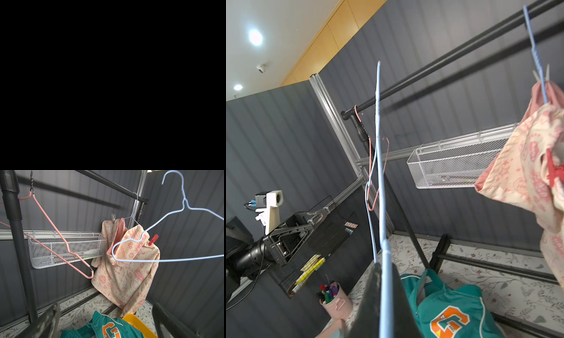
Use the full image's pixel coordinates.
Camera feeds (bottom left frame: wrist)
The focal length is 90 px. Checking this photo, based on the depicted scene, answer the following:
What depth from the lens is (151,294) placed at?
2.871ft

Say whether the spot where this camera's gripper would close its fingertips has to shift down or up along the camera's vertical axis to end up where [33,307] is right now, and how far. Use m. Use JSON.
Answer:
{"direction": "down", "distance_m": 0.123}

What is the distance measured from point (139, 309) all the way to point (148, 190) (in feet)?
2.917

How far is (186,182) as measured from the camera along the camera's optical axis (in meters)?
0.628

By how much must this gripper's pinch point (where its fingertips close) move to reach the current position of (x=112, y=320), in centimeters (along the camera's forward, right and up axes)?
(35.9, 0.6, -24.8)

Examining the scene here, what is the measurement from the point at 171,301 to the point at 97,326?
647 millimetres

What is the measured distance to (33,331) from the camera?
59 mm

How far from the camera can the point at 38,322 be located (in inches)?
2.55

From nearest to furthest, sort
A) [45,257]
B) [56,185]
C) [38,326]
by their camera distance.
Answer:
[38,326]
[45,257]
[56,185]

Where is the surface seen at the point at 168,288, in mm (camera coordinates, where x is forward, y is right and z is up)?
(779, 440, -259)

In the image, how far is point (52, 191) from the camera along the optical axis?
40.0 cm

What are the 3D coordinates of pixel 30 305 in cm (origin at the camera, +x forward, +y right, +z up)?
(29.9, -27.7, -16.5)

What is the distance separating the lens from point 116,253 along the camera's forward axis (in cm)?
55.7

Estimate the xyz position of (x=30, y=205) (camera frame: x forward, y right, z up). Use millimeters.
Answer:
(364, -339, 187)

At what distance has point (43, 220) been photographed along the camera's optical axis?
0.417m

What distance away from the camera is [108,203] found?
0.645m

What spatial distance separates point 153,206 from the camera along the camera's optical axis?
2.532 feet

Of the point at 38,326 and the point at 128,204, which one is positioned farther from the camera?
the point at 128,204

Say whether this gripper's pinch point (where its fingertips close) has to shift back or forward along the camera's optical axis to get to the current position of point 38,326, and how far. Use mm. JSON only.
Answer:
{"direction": "back", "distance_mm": 32}

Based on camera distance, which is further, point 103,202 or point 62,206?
point 103,202

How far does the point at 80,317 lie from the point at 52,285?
26.7cm

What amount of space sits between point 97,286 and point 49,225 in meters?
0.498

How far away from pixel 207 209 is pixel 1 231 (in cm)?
101.8

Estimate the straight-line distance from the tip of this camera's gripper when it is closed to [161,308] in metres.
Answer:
0.051

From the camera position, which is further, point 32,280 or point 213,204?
point 213,204

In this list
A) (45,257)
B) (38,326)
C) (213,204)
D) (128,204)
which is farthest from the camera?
(128,204)

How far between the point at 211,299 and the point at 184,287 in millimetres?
136
